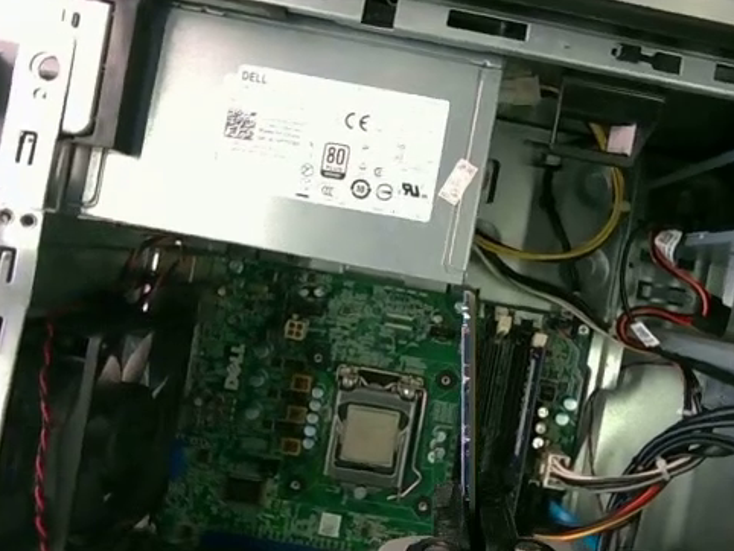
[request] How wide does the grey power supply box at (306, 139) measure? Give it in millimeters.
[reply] 79 millimeters
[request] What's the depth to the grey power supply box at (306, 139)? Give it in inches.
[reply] 8.1 inches
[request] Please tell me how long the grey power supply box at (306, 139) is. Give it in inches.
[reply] 4.5 inches
